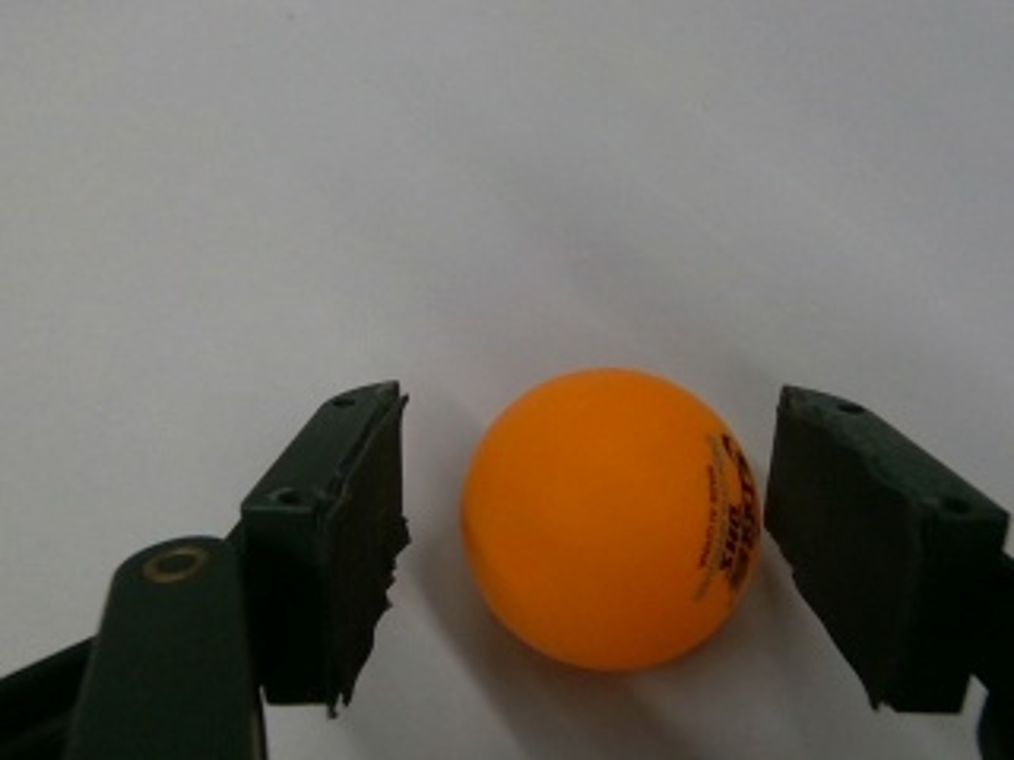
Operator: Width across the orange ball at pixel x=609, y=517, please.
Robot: 38 mm
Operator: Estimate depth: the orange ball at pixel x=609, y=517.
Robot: 82 mm
